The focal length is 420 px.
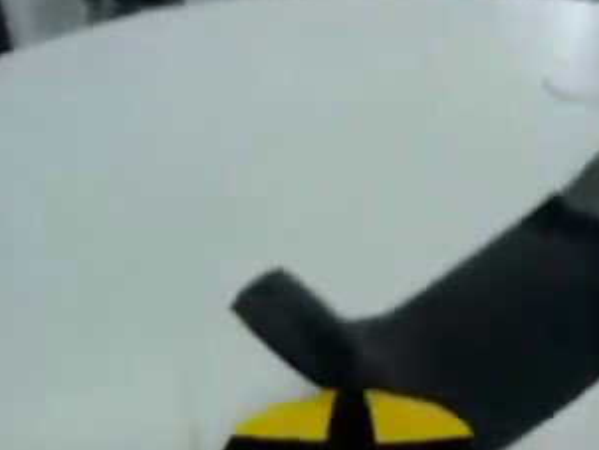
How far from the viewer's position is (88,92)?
1.804 ft

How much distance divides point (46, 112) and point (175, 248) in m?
0.393

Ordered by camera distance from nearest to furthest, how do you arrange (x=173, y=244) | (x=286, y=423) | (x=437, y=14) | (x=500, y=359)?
(x=286, y=423) < (x=500, y=359) < (x=173, y=244) < (x=437, y=14)

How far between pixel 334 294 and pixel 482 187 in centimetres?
16.8

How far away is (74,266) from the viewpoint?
11.94 inches

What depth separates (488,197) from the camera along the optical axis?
0.326m

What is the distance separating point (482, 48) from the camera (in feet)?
1.894

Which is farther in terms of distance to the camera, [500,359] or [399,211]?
[399,211]

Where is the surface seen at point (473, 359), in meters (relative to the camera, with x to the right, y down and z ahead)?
(0.100, 0.080, 0.223)

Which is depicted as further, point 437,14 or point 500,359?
point 437,14

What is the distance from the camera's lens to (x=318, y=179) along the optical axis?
356mm

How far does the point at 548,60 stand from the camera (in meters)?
0.551

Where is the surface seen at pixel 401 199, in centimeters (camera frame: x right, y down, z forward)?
(8.2, -2.1, 33.1)

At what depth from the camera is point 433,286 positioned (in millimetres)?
266

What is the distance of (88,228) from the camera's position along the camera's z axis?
33.4cm

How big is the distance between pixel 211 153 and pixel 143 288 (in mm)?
162

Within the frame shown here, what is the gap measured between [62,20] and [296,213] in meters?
2.767

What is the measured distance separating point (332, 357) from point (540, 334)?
17.5 cm

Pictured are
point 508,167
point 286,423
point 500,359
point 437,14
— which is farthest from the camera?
point 437,14

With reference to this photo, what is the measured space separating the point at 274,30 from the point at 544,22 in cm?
56.6

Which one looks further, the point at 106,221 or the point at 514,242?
the point at 106,221

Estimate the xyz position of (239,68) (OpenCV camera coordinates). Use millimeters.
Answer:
(-86, -213, 546)

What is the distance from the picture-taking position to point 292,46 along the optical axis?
1.940 ft
